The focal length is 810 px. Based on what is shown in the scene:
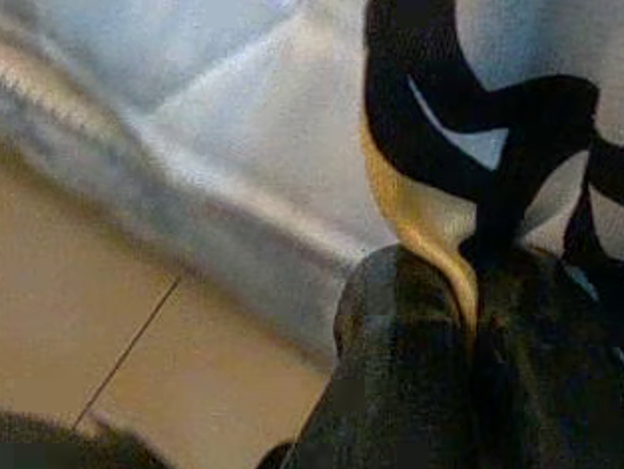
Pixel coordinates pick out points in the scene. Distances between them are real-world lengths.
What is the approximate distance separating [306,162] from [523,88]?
0.286ft

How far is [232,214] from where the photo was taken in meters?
0.190

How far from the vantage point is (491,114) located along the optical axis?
3.14 inches

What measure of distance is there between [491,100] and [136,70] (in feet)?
0.399

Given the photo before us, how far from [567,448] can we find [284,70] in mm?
109

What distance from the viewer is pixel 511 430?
6.9 cm

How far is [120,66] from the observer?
0.187 m

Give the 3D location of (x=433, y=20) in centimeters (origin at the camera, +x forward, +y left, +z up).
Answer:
(7.6, -1.2, 2.0)

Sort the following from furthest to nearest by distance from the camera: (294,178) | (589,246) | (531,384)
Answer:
(294,178), (589,246), (531,384)

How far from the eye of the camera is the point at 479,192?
3.34 inches

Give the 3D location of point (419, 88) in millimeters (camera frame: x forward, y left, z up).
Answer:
(80, -11, 15)

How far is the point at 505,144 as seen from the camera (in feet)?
0.268

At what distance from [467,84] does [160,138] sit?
121 mm

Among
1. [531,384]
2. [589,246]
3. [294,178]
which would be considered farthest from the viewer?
[294,178]

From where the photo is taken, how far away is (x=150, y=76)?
18.2cm

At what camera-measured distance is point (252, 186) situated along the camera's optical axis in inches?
6.90

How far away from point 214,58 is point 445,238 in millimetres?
95

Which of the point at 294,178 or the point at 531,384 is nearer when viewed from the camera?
the point at 531,384

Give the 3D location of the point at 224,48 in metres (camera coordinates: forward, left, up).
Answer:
(0.165, 0.017, 0.037)

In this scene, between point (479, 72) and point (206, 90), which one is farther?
point (206, 90)

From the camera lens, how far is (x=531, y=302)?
0.245 ft

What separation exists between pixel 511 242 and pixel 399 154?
0.61 inches
